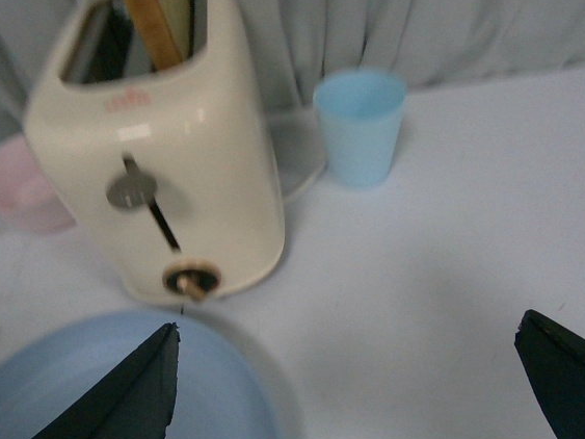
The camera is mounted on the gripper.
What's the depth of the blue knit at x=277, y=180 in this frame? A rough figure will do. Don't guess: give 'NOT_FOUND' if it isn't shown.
NOT_FOUND
How far away from the viewer does the spot at pixel x=123, y=255 sit? A rough figure will do.
26 centimeters
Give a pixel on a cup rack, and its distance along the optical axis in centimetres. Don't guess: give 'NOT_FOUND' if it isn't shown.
NOT_FOUND
Point to a light blue plate, then give the depth in centimetres. Don't guess: give 'NOT_FOUND' if it isn't shown.
x=218, y=416, 27 centimeters
